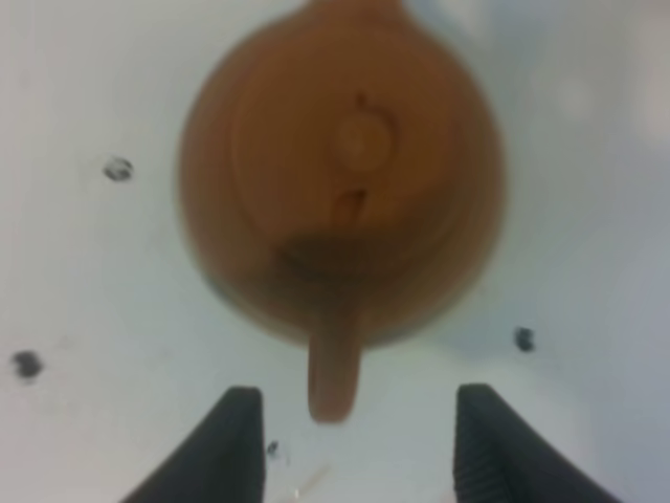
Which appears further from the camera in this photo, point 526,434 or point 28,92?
point 28,92

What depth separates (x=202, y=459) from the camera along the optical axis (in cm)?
9.0

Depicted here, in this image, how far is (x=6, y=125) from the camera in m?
0.208

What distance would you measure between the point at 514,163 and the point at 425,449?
0.104 metres

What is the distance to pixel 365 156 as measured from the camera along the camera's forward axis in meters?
0.216

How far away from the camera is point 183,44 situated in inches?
8.29

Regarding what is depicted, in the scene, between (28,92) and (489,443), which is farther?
(28,92)

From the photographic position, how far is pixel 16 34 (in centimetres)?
20.8

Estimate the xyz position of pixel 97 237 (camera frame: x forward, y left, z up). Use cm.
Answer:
(21.1, 7.9, 0.5)

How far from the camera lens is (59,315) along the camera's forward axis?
21.1 centimetres

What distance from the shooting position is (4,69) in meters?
0.208

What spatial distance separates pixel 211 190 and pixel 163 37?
52 millimetres

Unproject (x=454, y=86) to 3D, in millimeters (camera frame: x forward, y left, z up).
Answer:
(221, -40, 57)

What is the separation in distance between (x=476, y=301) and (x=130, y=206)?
12.2 centimetres

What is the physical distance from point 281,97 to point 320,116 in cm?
1.5

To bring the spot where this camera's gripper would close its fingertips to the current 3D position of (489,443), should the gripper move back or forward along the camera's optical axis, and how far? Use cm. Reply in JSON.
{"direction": "back", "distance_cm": 2.5}

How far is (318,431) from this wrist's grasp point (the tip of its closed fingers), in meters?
0.106

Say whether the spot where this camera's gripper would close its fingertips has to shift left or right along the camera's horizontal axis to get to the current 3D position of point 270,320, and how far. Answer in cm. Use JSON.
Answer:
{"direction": "left", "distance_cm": 2.5}

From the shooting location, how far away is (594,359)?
22.7 centimetres

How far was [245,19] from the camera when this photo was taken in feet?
0.693

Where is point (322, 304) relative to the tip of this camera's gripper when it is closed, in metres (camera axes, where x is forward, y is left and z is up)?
(0.098, 0.007, 0.012)

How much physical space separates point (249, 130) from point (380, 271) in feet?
0.213

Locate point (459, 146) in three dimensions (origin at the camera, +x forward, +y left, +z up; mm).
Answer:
(220, -42, 37)

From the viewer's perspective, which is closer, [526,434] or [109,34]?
[526,434]

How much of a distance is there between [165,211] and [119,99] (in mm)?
39
